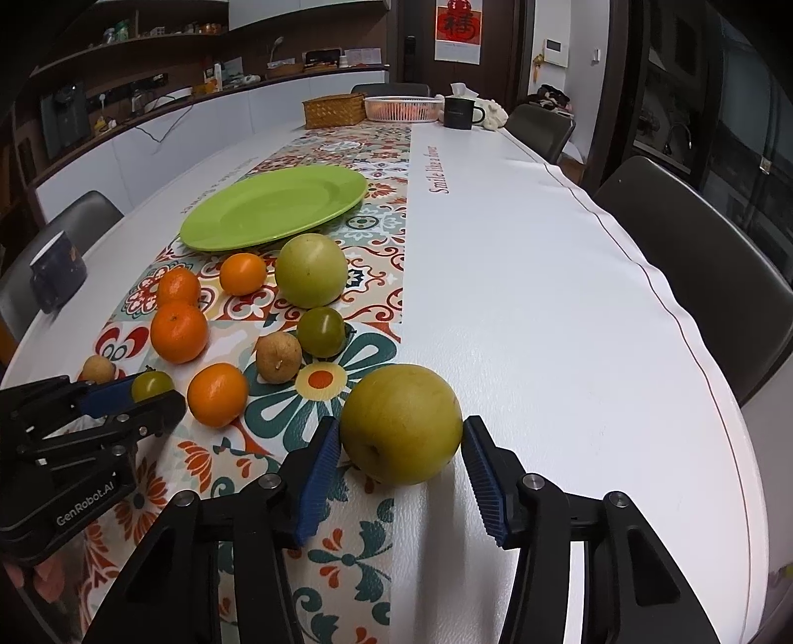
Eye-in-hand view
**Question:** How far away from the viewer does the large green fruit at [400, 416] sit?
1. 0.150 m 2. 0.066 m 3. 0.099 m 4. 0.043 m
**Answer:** 3. 0.099 m

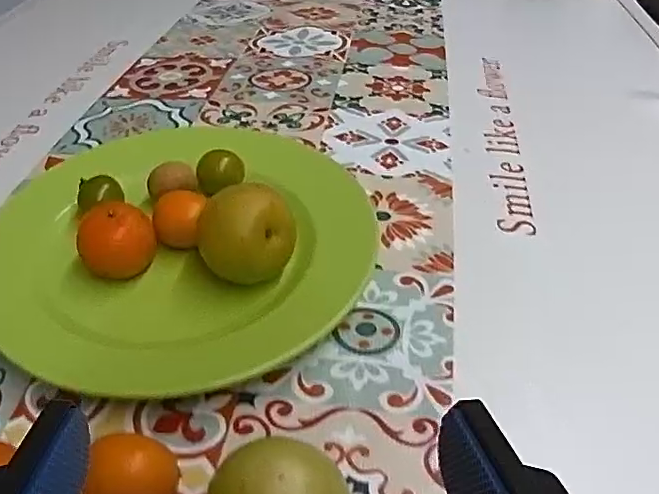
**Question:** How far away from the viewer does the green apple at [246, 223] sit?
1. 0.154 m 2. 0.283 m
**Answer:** 2. 0.283 m

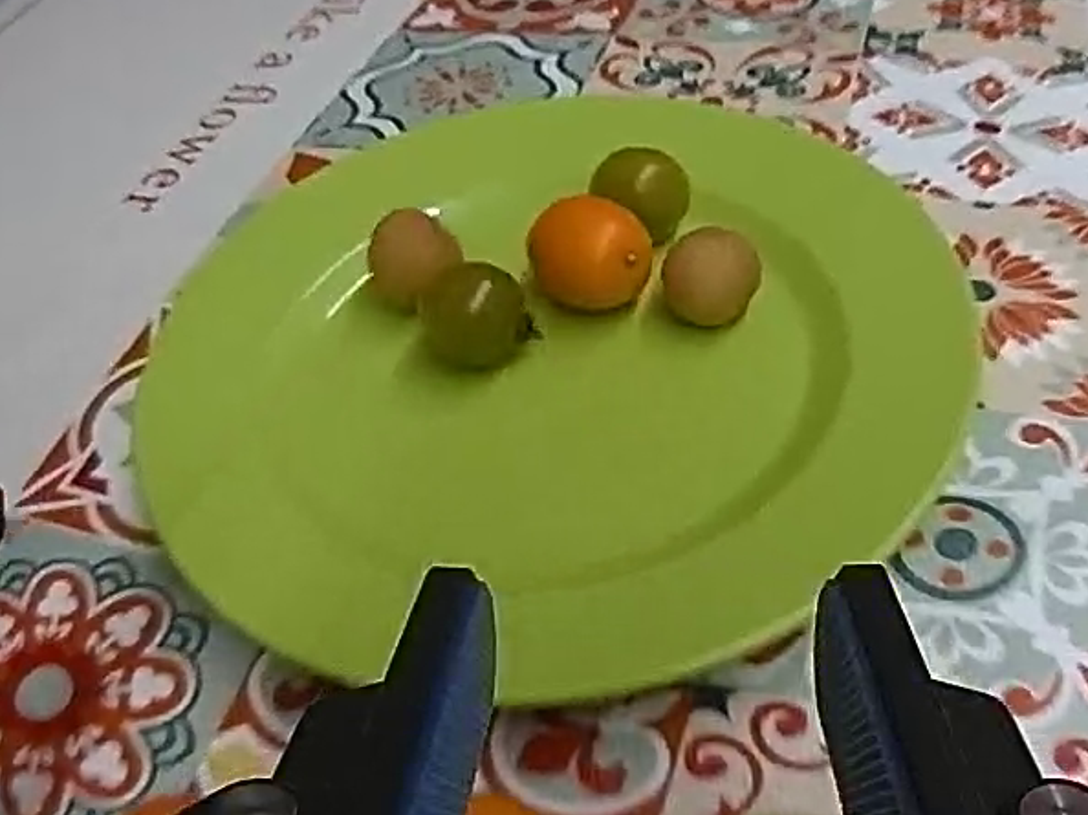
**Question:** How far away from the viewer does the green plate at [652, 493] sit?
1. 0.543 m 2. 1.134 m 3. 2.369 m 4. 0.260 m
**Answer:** 4. 0.260 m

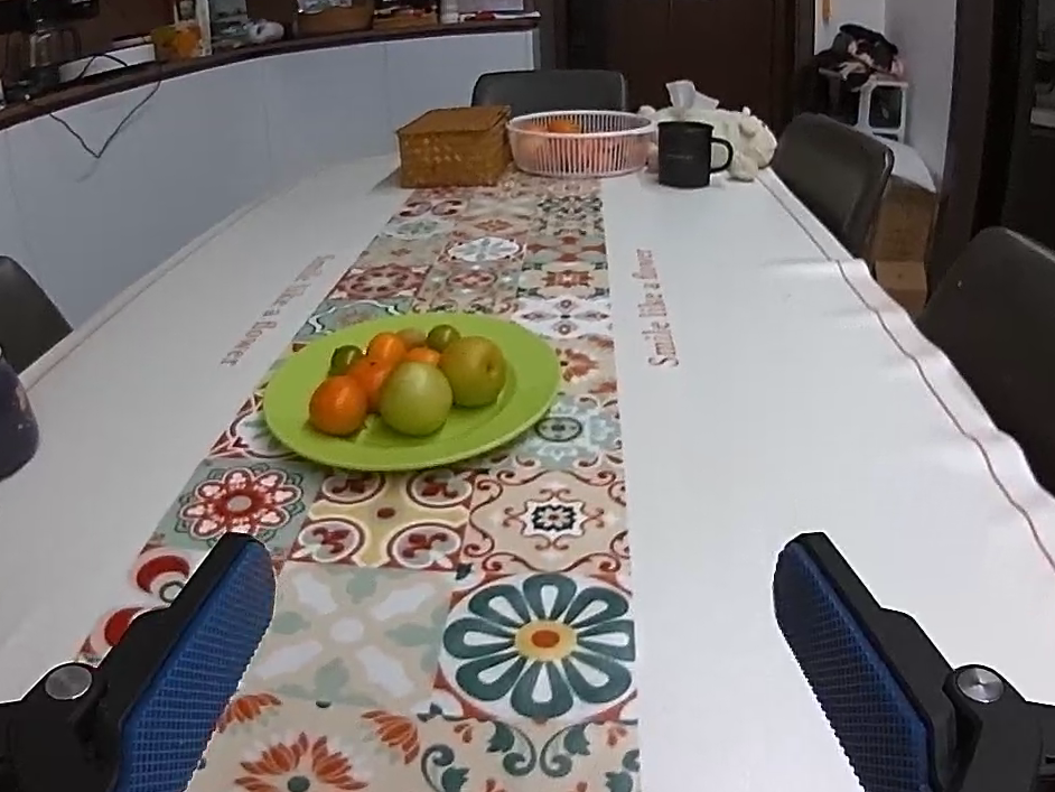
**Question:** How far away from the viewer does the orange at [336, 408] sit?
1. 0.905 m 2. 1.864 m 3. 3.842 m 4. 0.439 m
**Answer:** 4. 0.439 m

